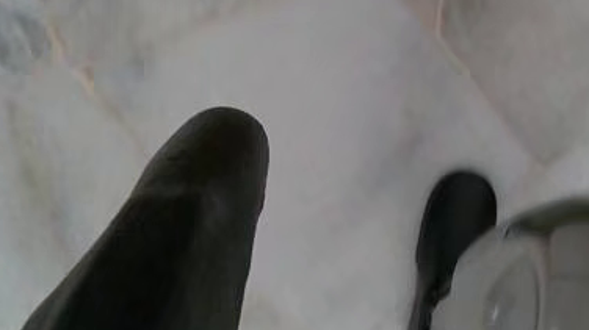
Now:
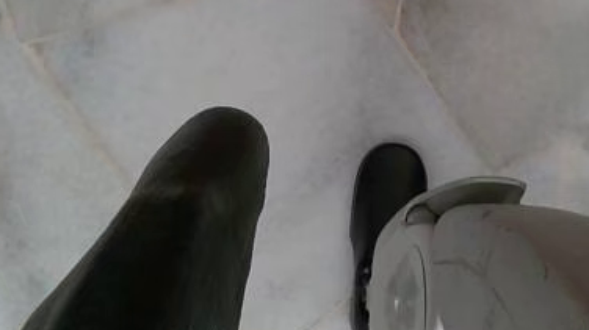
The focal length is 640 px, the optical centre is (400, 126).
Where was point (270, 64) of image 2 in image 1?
[316, 74]
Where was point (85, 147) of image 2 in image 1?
[138, 168]
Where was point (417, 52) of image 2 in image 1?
[460, 53]
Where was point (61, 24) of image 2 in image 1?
[110, 47]
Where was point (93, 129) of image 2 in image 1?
[145, 149]
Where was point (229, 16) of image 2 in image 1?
[273, 29]
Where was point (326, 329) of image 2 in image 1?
out of view
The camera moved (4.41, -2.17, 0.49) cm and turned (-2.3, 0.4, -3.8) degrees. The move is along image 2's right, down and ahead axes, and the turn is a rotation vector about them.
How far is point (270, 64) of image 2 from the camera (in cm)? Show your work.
Match in image 1: (316, 74)
Lens distortion: small
Without the rotation = (316, 74) rotated by (2.3, -0.4, 3.8) degrees = (316, 42)
Shift in x = 316 − 270 = 46 px
Pixels from centre = 316 − 400 = -84 px
Depth = (focal length × move right − pixels from centre × move ahead) ÷ shift = (640 × 4.41 − (-84) × 0.49) ÷ 46 = (2822.4 − (-41.16)) ÷ 46 = 2863.56 ÷ 46 = 62.3 cm
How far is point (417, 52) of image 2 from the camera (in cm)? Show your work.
Match in image 1: (460, 53)
Lens distortion: small
Without the rotation = (460, 53) rotated by (2.3, -0.4, 3.8) degrees = (461, 31)
Shift in x = 461 − 417 = 44 px
Pixels from centre = 461 − 400 = 61 px
Depth = (focal length × move right − pixels from centre × move ahead) ÷ shift = (640 × 4.41 − 61 × 0.49) ÷ 44 = (2822.4 − 29.89) ÷ 44 = 2792.51 ÷ 44 = 63.5 cm
